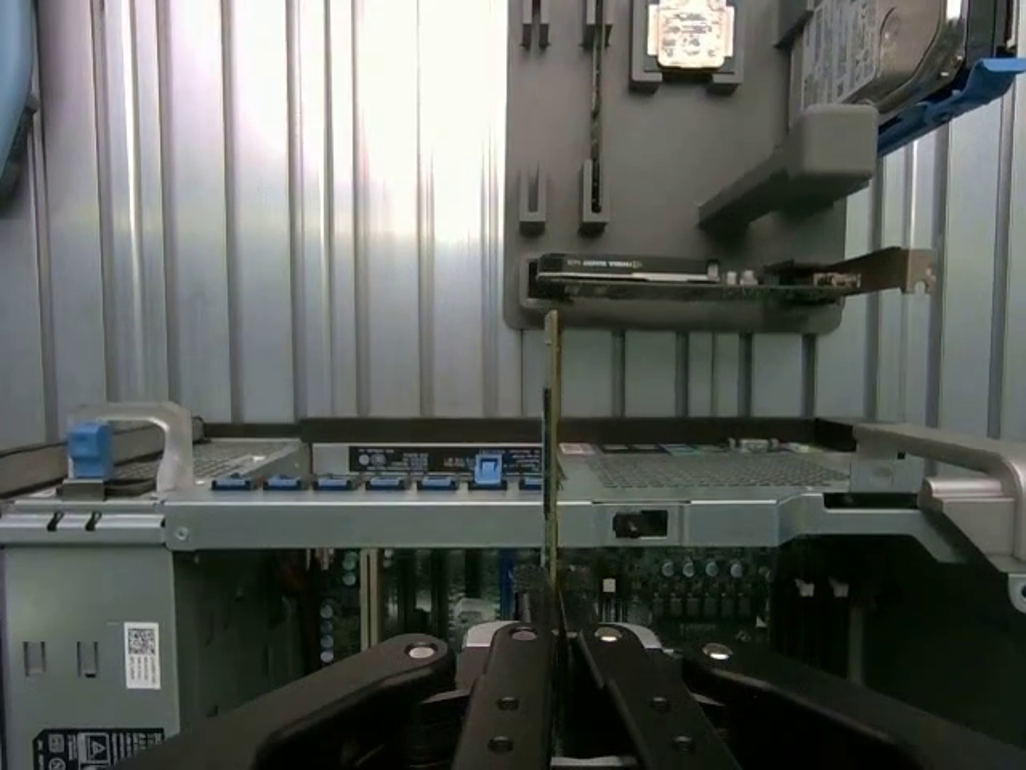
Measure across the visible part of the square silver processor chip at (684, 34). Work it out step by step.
True span ~ 4.8 cm
Edges: (650, 34), (733, 34)
Span in the image = 733 - 650 = 83 px
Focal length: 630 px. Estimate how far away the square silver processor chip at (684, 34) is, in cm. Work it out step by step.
Depth = focal length * true span / span in the image = 630 * 4.8 / 83 = 36.4 cm
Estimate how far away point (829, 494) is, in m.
0.243
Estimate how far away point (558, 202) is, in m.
0.377
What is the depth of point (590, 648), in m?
0.104
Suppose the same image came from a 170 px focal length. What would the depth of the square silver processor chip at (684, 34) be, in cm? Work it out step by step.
Depth = focal length * true span / span in the image = 170 * 4.8 / 83 = 9.8 cm
